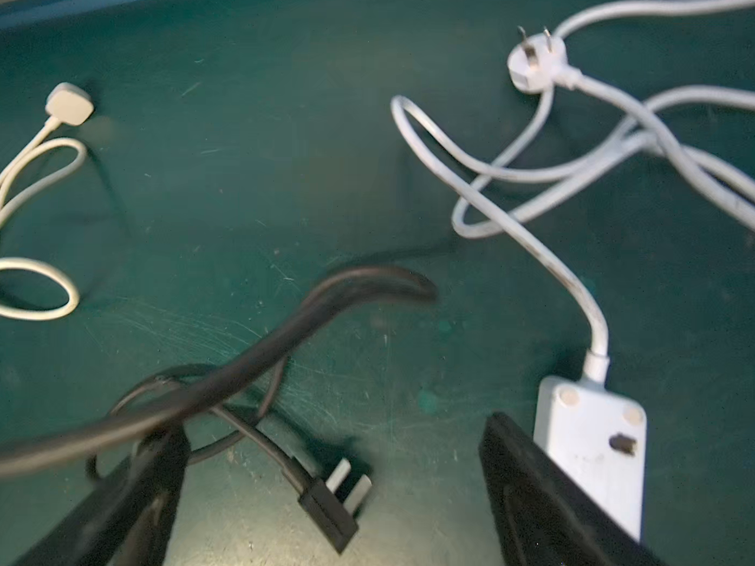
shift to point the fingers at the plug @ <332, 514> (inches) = right 0, then down 6
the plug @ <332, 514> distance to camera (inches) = 8
